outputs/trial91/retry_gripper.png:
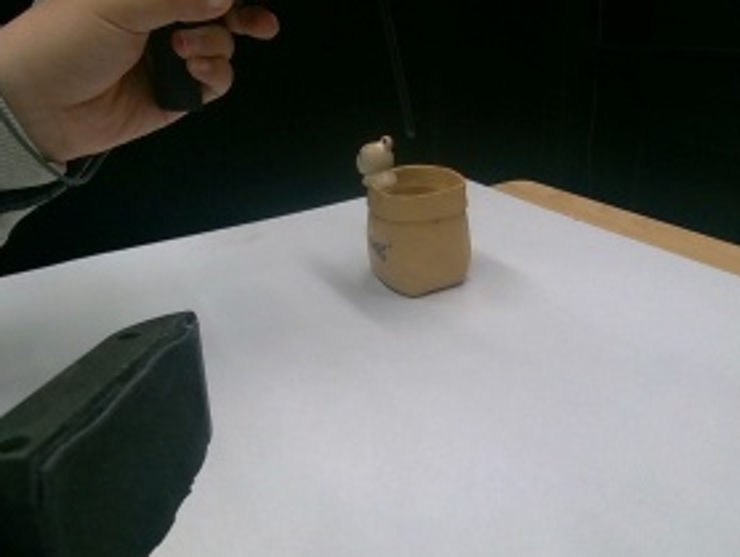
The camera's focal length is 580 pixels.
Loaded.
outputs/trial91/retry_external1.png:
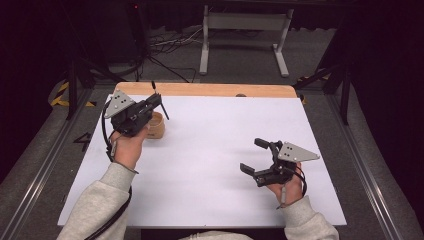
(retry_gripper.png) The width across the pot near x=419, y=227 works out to 7 cm.
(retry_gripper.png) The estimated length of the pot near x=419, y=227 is 10 cm.
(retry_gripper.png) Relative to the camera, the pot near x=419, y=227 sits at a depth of 40 cm.
